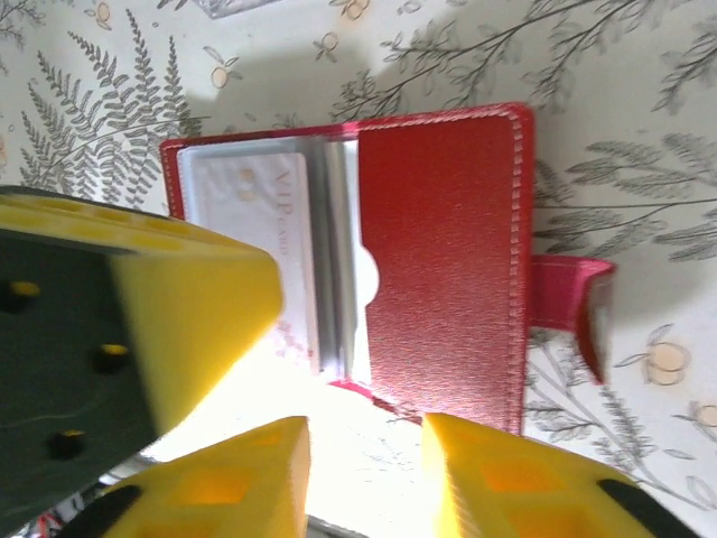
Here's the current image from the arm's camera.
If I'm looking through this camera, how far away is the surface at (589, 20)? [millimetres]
Looks like 116 mm.
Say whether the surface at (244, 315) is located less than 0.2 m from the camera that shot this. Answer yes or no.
Yes
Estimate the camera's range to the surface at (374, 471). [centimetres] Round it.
About 19 cm from the camera.
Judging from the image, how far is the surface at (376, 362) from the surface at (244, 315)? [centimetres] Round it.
They're about 8 cm apart.
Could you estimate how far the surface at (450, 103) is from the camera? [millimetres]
138 mm.
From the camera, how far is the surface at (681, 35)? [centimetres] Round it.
I'd say 11 cm.
